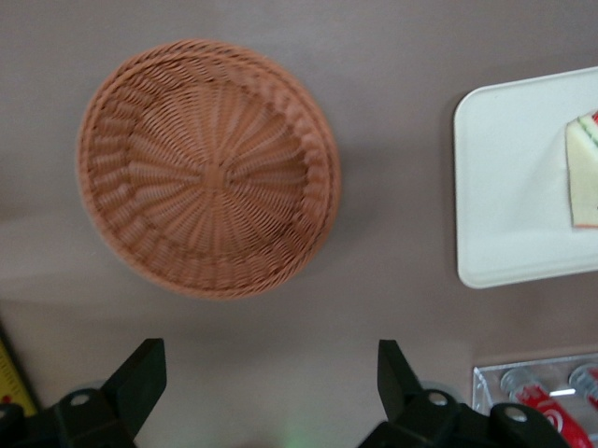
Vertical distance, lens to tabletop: 453 millimetres.
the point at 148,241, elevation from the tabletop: 28 millimetres.
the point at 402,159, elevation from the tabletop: 0 millimetres.
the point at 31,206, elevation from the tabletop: 0 millimetres.
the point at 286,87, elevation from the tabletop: 59 millimetres.
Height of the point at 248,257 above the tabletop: 21 millimetres.
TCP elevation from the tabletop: 318 millimetres.
